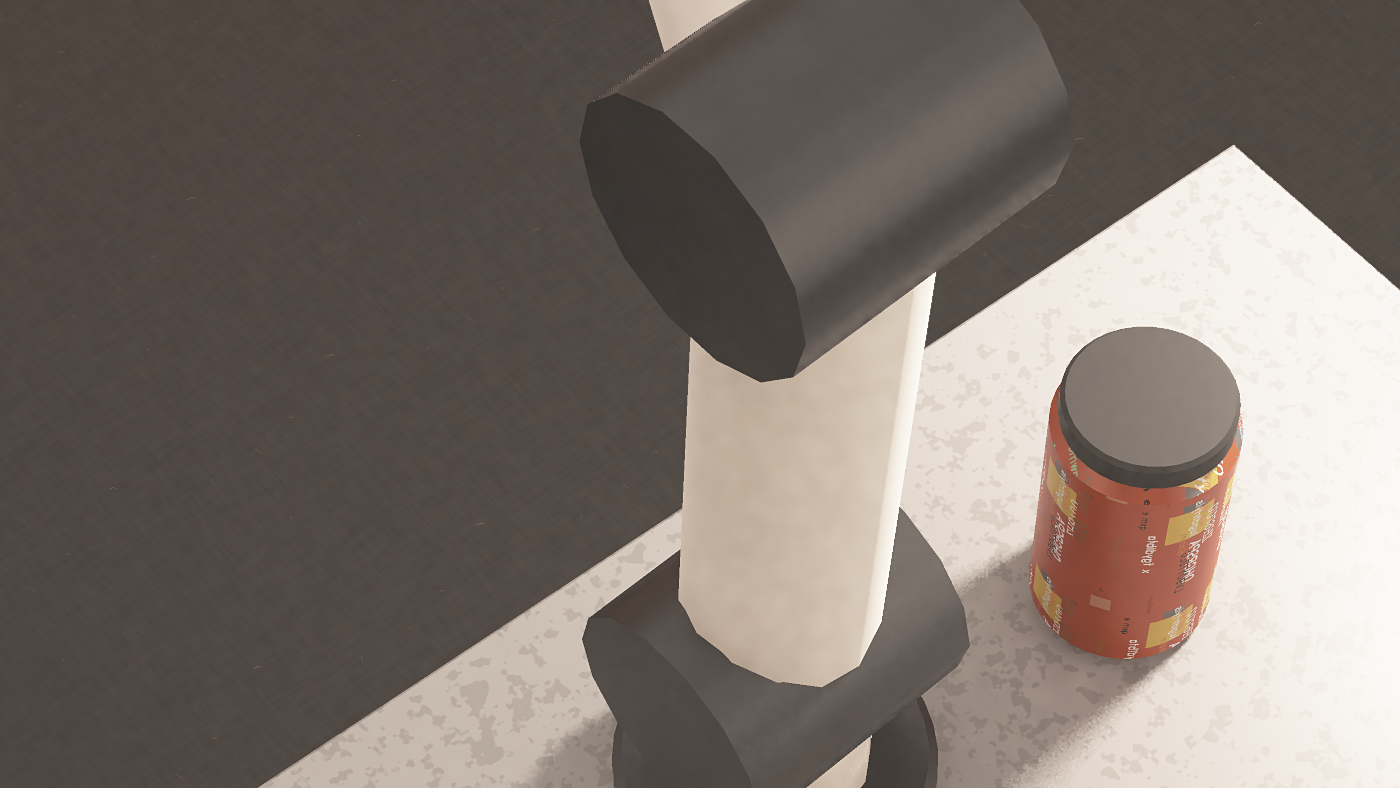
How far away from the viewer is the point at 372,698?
94.68 inches

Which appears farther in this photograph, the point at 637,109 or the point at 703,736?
the point at 703,736

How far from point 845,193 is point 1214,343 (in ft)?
1.972

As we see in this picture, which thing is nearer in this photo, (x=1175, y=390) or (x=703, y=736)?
(x=703, y=736)

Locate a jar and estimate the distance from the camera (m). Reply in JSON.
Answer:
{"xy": [1135, 491], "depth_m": 1.333}

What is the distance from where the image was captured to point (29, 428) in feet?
8.362

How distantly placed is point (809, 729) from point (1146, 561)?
0.192 m

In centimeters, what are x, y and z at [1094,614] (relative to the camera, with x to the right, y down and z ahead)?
(16.9, 9.5, 141.0)

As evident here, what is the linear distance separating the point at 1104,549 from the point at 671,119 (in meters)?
0.461

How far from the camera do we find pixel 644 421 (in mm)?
2544

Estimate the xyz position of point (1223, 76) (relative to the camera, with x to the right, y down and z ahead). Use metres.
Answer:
(0.437, -0.265, 2.737)

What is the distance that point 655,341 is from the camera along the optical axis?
101.88 inches

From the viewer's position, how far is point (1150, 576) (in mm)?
1378

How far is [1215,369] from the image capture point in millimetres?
1347

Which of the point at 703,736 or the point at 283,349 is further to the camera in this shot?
the point at 283,349

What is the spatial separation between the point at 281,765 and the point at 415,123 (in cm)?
60.7

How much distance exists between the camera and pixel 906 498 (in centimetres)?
149.1

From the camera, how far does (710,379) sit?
1.099 meters
